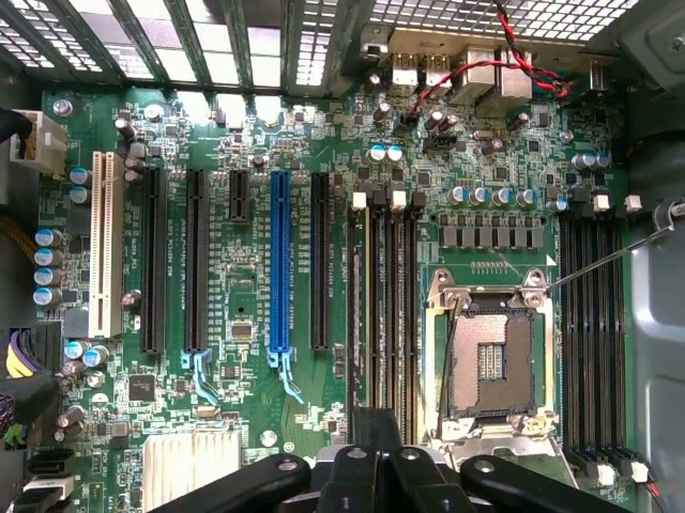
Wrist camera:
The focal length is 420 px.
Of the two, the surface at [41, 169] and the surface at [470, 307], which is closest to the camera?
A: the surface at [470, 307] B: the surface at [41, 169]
B
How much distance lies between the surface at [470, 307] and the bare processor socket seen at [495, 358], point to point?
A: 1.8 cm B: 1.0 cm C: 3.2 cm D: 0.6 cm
C
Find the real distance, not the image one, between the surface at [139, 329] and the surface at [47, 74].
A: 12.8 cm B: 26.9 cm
A
